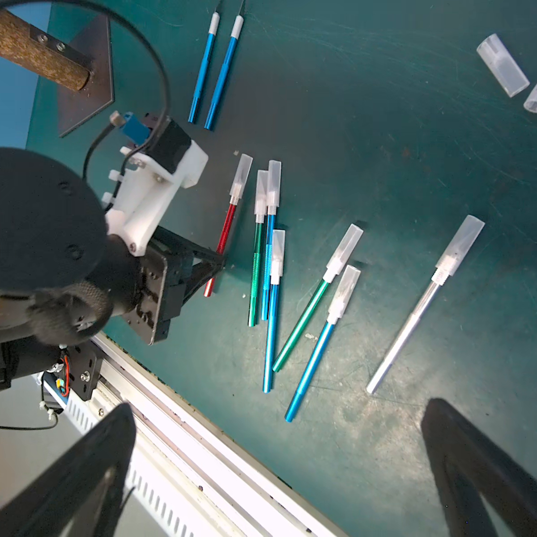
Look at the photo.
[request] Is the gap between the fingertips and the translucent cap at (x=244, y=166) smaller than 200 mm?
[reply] No.
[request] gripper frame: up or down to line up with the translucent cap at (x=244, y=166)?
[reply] Up.
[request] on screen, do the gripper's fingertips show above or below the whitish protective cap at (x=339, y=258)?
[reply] Below.
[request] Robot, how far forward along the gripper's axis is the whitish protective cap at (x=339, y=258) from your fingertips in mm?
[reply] 160 mm.
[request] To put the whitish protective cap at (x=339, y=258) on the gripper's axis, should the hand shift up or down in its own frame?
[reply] Down.
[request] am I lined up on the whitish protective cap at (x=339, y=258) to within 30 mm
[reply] No.
